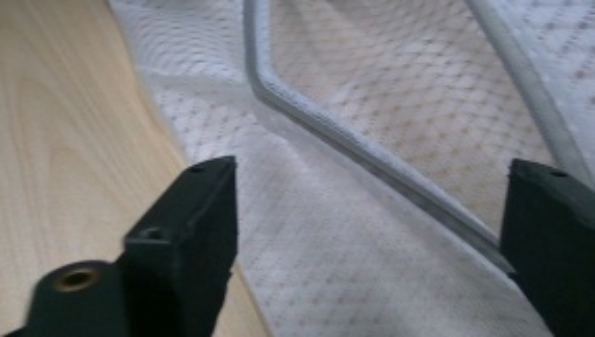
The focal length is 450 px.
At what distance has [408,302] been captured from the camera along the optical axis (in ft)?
0.45

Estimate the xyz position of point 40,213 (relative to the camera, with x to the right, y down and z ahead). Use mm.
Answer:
(-92, 16, 168)

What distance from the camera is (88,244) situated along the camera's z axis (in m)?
0.16

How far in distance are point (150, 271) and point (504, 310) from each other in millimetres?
109

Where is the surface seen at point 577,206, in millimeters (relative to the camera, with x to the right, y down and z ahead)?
(48, 7, 74)

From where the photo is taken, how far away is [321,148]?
0.548ft

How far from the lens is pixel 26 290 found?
0.509ft

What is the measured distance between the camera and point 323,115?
0.17 meters

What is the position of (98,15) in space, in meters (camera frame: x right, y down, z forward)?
(-0.092, -0.072, 0.214)

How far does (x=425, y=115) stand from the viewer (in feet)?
0.53

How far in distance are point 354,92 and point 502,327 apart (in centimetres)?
9.7

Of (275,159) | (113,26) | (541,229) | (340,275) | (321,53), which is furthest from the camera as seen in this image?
(113,26)

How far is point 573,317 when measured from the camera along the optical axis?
0.07 metres

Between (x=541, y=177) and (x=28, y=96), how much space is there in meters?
0.20

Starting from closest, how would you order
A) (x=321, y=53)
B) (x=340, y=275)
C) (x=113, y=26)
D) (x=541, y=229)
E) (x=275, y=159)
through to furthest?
(x=541, y=229), (x=340, y=275), (x=275, y=159), (x=321, y=53), (x=113, y=26)

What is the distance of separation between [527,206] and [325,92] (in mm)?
106

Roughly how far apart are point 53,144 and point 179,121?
5.0 centimetres

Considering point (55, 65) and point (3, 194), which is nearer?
point (3, 194)

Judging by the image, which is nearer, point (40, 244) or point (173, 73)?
point (40, 244)

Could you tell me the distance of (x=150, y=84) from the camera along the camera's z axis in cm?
19.1

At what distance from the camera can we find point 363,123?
16.8 cm

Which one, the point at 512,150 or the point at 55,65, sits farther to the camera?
the point at 55,65

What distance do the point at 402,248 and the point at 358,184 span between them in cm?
2.7
